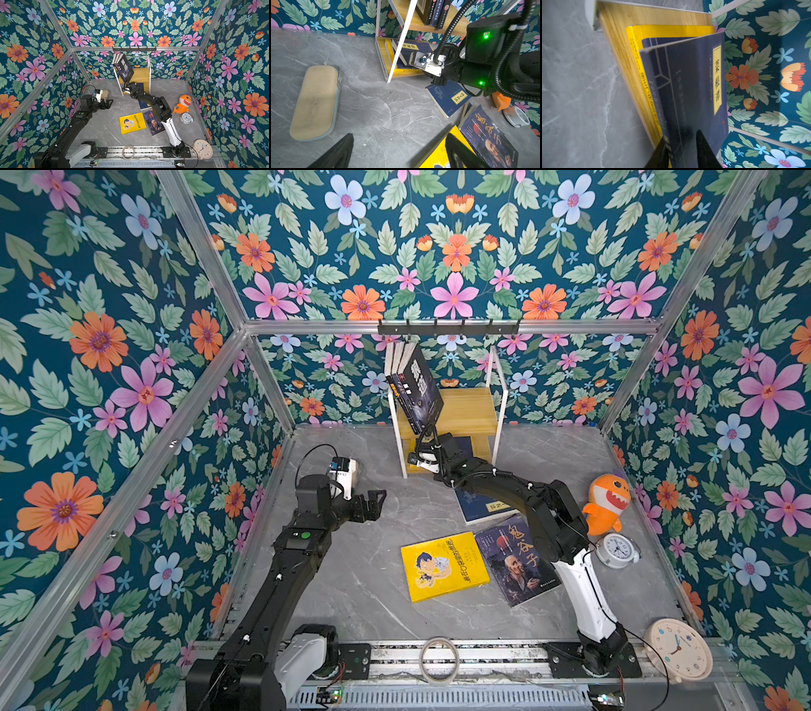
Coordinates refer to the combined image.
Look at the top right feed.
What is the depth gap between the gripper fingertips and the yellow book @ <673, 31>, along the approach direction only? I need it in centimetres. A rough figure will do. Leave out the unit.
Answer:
6
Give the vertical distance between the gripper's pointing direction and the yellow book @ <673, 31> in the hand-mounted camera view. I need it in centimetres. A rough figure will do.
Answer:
up 9
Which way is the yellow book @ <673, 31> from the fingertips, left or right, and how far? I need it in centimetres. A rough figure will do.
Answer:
left 1
